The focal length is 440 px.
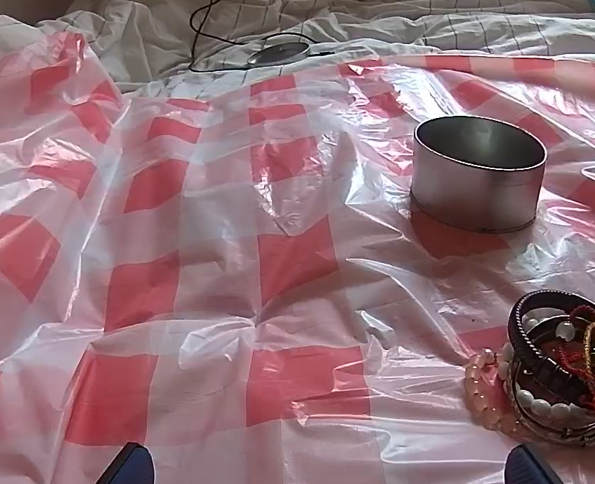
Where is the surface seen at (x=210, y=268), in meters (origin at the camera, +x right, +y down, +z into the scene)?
(-0.058, 0.016, 0.288)

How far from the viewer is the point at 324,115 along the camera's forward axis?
41.7cm

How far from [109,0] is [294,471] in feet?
2.760

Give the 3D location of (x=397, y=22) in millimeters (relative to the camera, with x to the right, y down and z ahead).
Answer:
(176, -423, 741)

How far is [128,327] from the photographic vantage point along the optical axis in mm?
249

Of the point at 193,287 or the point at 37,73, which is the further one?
the point at 37,73

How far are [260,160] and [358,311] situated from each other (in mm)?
177

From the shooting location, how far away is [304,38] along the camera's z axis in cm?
72.5

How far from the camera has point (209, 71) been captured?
68.6 centimetres

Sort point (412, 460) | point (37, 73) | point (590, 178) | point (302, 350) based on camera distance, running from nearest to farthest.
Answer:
point (412, 460) < point (302, 350) < point (590, 178) < point (37, 73)

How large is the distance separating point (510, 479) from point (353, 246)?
18.8 cm

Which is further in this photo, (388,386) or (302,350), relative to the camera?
(302,350)

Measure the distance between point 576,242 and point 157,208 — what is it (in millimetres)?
313

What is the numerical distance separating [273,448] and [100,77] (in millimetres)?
509

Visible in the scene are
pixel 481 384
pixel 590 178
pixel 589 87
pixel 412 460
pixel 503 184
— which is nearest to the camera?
pixel 412 460

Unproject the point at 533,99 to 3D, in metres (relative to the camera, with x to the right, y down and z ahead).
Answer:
(0.270, -0.180, 0.445)

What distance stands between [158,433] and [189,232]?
0.158m

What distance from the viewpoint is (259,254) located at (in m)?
0.292

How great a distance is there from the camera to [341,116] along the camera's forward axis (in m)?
0.419

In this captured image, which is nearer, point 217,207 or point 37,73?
point 217,207

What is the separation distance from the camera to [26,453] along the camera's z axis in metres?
0.156

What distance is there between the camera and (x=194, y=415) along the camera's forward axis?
0.627 feet

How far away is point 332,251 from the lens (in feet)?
0.895
